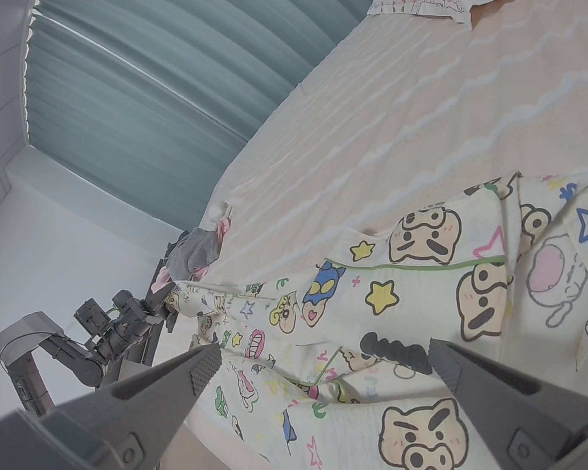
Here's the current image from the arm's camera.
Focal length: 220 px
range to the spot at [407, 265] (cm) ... 12
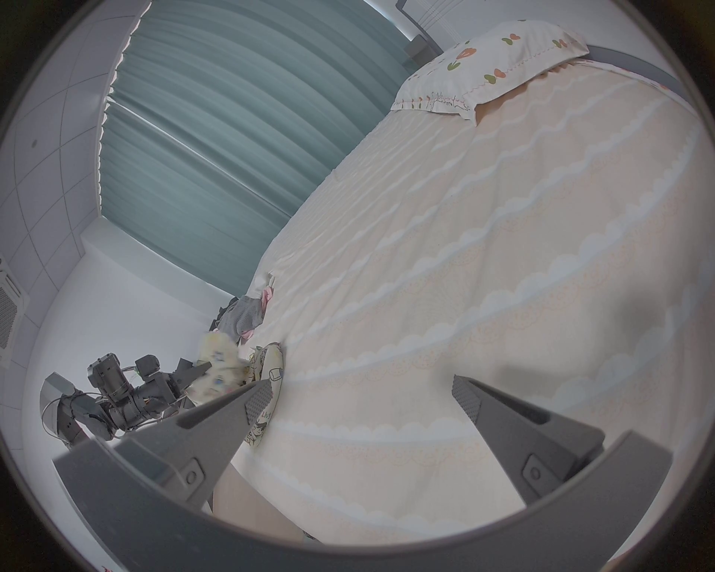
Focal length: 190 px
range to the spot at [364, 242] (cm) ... 32
